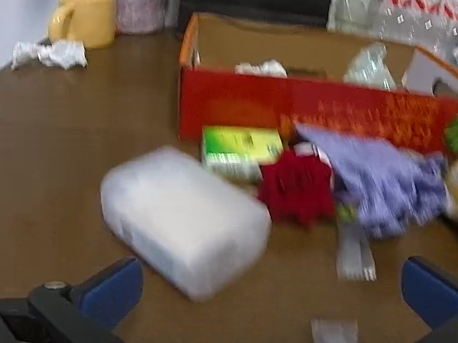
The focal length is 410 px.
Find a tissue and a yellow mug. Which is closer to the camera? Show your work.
Tissue: at (200, 231), depth ≈ 21.3 cm
Yellow mug: at (83, 18), depth ≈ 53.9 cm
Depths: 21.3 < 53.9
Answer: tissue
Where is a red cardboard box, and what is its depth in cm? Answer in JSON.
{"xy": [449, 113], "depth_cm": 37.5}
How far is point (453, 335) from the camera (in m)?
0.071
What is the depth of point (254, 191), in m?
0.312
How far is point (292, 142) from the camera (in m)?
0.367
